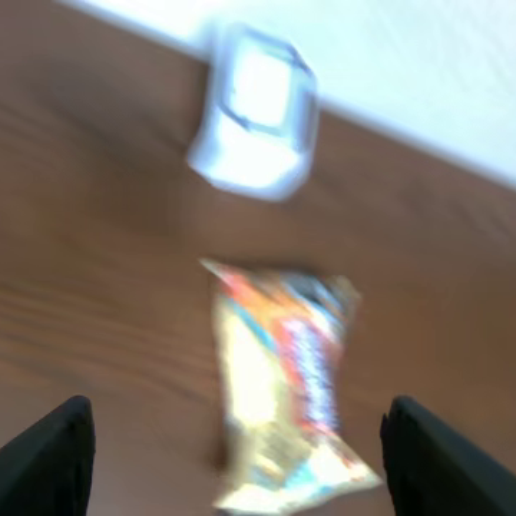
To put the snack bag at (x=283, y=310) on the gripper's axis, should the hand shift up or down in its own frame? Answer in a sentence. It's down in the gripper's frame.
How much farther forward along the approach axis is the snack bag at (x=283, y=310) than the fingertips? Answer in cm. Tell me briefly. Estimated 26.6 cm.
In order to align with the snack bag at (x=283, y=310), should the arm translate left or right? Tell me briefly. Hmm, right.
